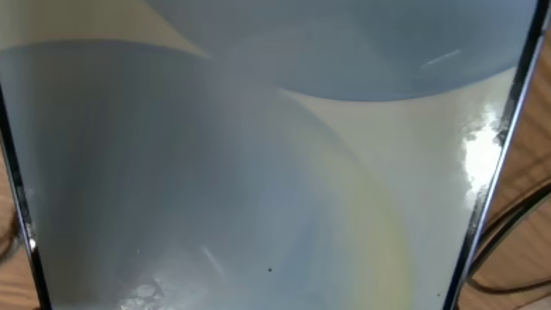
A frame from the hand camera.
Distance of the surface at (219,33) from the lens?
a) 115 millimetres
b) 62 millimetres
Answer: b)
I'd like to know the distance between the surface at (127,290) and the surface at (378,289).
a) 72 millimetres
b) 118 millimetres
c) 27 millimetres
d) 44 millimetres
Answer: d)
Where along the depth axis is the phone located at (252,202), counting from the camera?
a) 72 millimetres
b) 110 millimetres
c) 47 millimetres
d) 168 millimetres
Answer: a)
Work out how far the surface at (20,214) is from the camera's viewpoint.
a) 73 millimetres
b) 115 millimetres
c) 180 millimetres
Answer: a)
